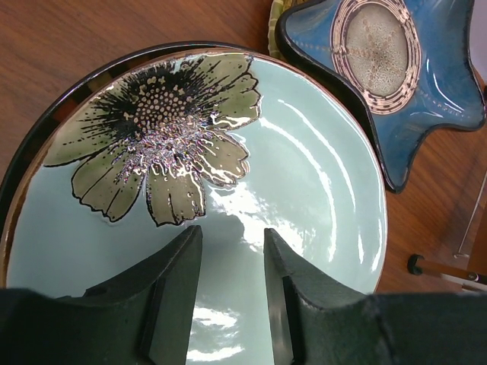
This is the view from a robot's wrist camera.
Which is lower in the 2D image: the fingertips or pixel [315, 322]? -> Pixel [315, 322].
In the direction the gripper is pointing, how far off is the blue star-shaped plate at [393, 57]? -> Roughly 16.9 centimeters.
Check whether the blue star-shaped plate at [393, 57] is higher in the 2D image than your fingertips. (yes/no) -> Yes.
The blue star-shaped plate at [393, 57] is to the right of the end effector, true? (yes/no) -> yes
